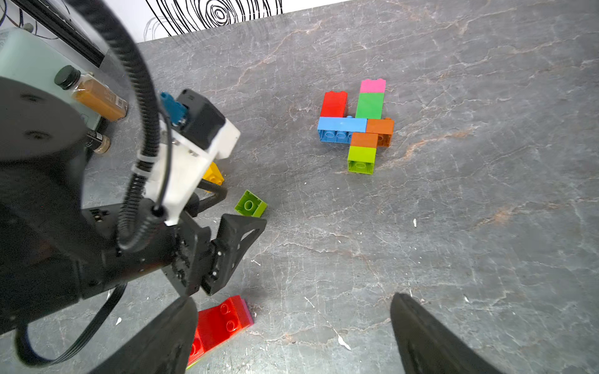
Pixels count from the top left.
Which way — right or left — should the gripper move to line up with the lime square brick at (x=250, y=207)?
A: right
B: left

B: left

What lateral direction should the gripper take to retreat from the lime oblong brick at (x=362, y=155)?
A: left
B: right

A: left

Would the fingertips overshoot the lime square brick at (x=250, y=207) if the gripper advanced 0.09 m?
A: No
B: Yes

A: No

